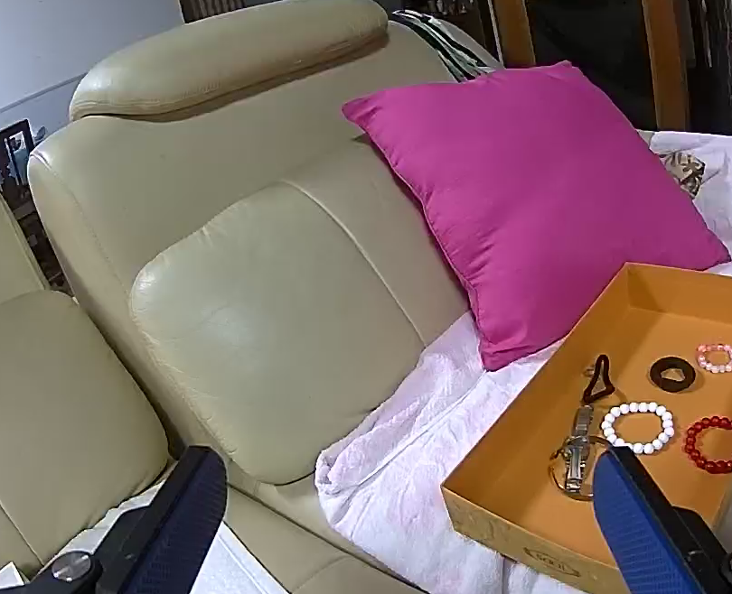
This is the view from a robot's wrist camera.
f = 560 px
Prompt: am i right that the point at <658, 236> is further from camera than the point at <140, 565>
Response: Yes

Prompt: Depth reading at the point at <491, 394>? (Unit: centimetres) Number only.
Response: 55.9

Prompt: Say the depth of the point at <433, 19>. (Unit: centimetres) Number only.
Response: 101.8

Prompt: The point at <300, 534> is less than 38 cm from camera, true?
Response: No

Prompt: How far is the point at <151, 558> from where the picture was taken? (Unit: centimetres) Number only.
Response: 8.2

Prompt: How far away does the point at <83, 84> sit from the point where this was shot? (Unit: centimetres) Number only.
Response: 64.5

